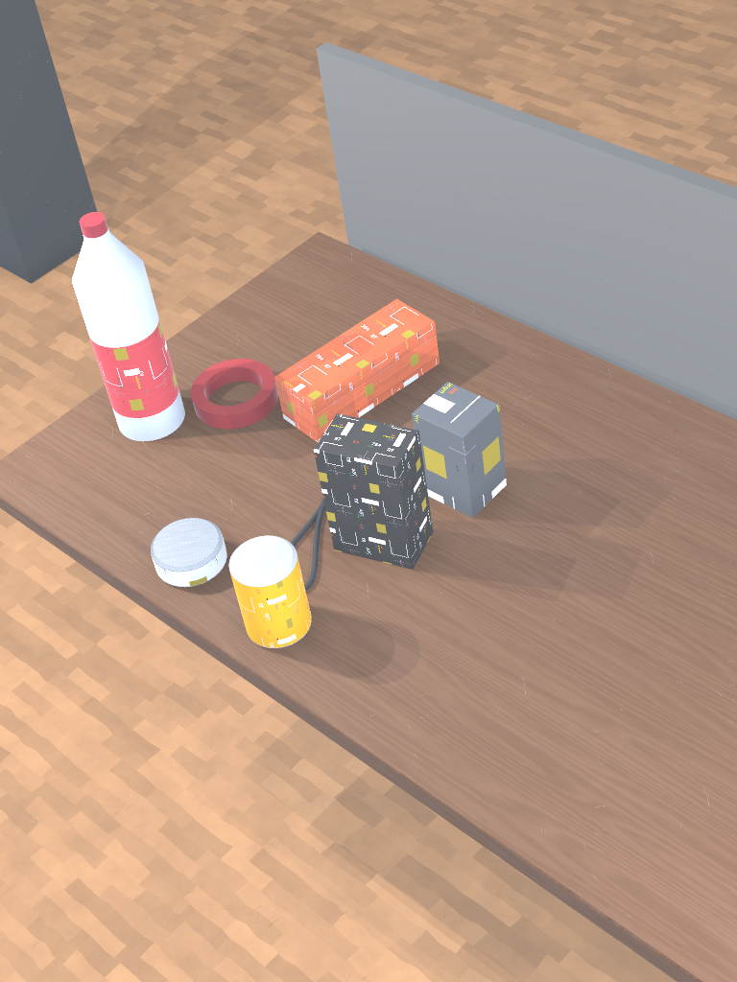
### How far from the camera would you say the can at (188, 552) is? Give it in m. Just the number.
1.78

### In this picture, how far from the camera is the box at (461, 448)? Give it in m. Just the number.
1.74

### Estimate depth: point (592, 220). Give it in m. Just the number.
1.94

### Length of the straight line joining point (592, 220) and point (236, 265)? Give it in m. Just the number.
1.49

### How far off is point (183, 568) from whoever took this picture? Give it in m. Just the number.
1.77

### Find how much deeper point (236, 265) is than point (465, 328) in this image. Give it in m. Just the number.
1.25

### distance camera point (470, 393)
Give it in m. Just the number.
1.77

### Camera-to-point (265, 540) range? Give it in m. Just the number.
1.68

